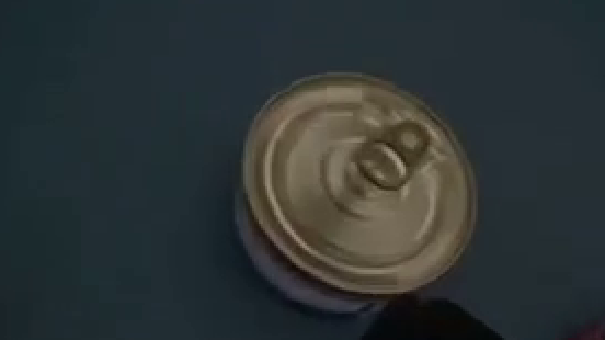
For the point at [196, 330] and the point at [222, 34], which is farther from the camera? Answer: point at [222, 34]
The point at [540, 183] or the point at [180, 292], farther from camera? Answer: point at [540, 183]
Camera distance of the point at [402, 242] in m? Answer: 0.239
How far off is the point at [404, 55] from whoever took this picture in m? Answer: 0.336
